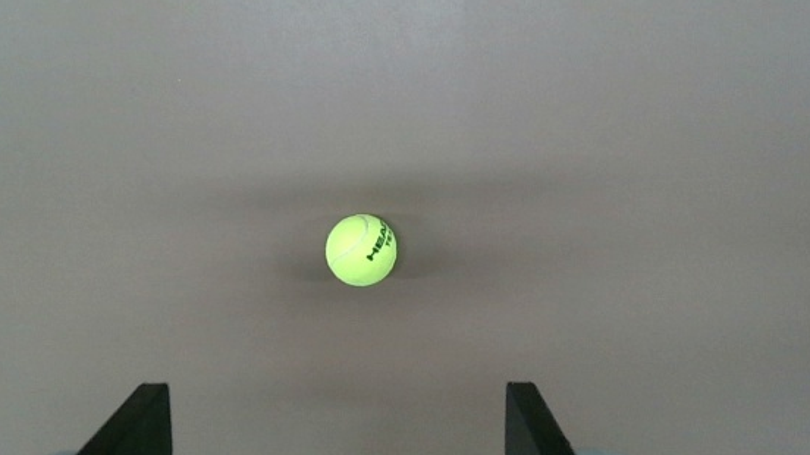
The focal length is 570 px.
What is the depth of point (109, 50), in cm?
53.7
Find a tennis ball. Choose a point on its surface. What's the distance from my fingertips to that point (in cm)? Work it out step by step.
Where the fingertips would meet: pixel (340, 394), depth ≈ 16.4 cm
Tennis ball: pixel (361, 251), depth ≈ 48.1 cm
Ahead = object depth - fingertip depth = 48.1 - 16.4 = 31.7 cm
Right of the fingertips ≈ -0.2 cm
Down from the fingertips ≈ -0.1 cm
Straight-line distance = sqrt(ahead^2 + right^2 + down^2) = sqrt(31.7^2 + (-0.2)^2 + (-0.1)^2) = 31.7 cm
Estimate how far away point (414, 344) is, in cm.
58.5
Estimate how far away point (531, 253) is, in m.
0.56
